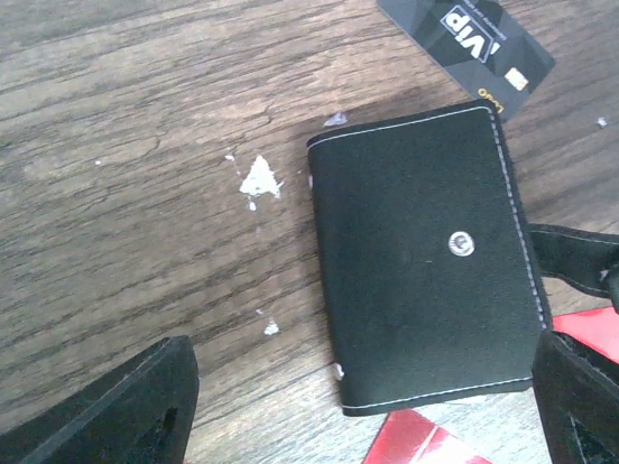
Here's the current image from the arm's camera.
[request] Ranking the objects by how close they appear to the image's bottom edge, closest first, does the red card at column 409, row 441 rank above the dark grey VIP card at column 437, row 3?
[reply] Yes.
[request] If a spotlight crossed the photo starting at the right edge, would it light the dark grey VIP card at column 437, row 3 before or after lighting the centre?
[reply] Before.
